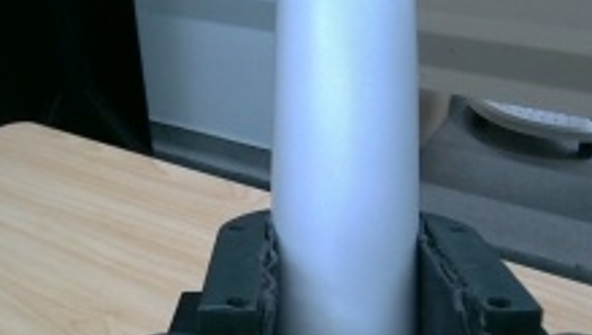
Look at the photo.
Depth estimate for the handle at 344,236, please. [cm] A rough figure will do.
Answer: About 9 centimeters.
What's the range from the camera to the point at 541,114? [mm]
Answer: About 1721 millimeters.
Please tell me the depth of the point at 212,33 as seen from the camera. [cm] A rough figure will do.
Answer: About 153 centimeters.
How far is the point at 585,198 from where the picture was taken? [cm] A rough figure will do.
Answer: About 151 centimeters.
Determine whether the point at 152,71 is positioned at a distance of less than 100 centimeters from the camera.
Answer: No.
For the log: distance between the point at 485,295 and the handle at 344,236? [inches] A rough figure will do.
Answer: About 1 inch.
